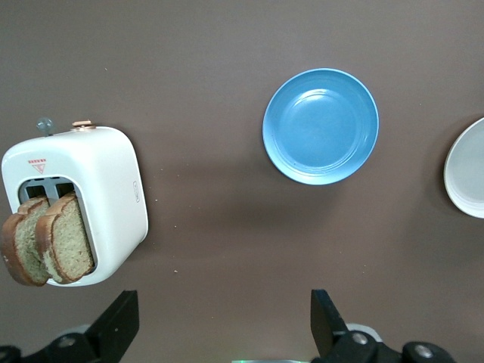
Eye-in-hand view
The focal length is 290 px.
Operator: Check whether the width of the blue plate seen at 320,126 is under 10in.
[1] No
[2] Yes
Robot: [2]
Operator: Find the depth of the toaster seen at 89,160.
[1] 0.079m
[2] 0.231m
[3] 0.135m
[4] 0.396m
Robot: [4]
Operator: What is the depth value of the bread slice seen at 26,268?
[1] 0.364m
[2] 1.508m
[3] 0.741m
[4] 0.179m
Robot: [1]
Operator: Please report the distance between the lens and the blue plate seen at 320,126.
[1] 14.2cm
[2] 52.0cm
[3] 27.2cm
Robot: [2]
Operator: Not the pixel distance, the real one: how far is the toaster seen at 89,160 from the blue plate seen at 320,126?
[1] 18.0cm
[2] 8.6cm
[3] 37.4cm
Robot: [3]
